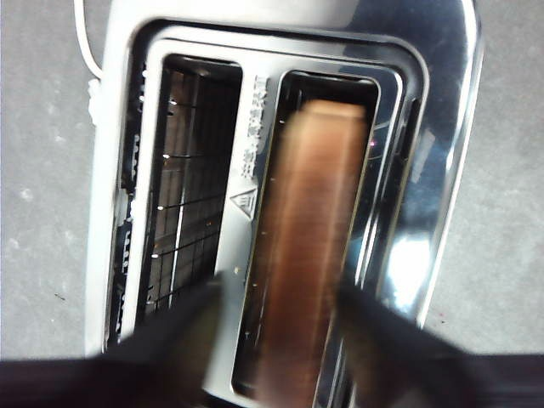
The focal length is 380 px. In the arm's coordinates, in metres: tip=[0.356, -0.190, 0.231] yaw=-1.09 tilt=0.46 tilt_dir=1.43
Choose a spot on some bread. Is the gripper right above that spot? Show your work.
Bread: at (307, 246)
Where the gripper would land: (299, 281)
Error right in the image: about 0.002 m
Error up in the image: about 0.012 m
Image right, in the arm's axes = (cos(yaw), sin(yaw)) = (cos(-1.09), sin(-1.09)) = (0.462, -0.887)
Image up, in the arm's axes = (-sin(yaw), cos(yaw)) = (0.887, 0.462)
Move = error right * image right + error up * image up = 0.002 * (0.462, -0.887) + 0.012 * (0.887, 0.462) = (0.012, 0.004) m
New position = tip + move = (0.356, -0.190) + (0.012, 0.004) = (0.368, -0.186) m
Distance to move = sqrt(0.012^2 + 0.004^2) = 0.013 m
Lined up (within 0.02 m)? 0.013 < 0.02, so yes
